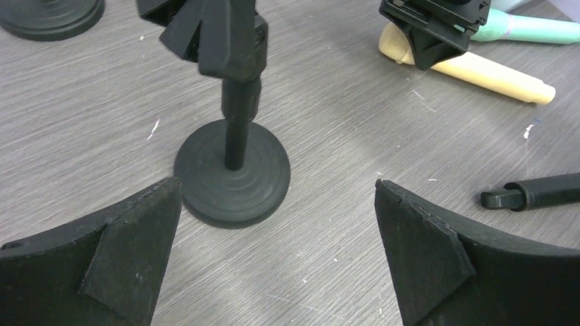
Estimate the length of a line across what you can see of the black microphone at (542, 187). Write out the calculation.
Physical span ~ 3.0 cm
Opposite edges: (541, 177), (545, 206)
Span in the image = sqrt((545 - 541)**2 + (206 - 177)**2) = 29 px
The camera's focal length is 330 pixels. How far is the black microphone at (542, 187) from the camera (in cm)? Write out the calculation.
Depth = focal length * physical span / span in the image = 330 * 3.0 / 29 = 34.1 cm
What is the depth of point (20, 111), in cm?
30.8
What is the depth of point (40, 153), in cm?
29.4
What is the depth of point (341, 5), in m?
0.459
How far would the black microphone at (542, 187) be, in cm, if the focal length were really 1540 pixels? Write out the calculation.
Depth = focal length * physical span / span in the image = 1540 * 3.0 / 29 = 159.3 cm
